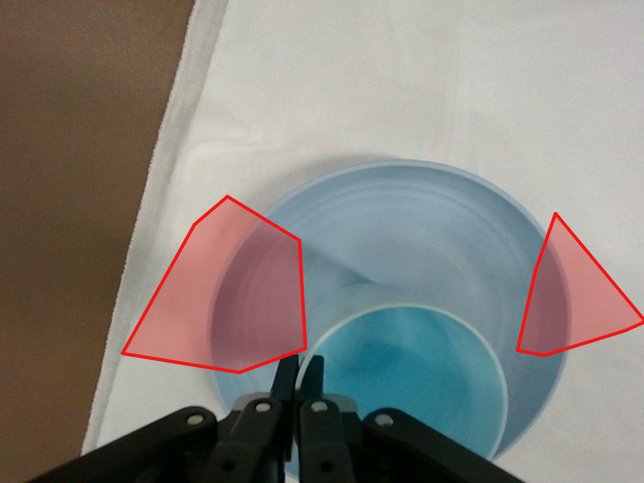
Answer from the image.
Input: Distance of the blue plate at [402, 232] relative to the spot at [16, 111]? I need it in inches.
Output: 8.4
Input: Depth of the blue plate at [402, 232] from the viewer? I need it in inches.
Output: 8.6
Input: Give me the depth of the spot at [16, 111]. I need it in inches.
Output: 7.9
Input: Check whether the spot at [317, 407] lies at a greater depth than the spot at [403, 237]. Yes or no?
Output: No
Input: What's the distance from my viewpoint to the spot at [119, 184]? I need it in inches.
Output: 8.3
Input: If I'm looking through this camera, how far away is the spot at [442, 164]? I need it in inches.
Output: 8.3
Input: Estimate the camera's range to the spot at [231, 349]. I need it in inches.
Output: 8.6
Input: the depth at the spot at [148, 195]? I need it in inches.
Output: 8.3
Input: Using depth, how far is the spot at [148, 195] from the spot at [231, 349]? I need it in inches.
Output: 3.8
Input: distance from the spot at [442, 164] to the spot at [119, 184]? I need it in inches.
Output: 6.9
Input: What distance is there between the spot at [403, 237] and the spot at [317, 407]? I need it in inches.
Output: 4.9
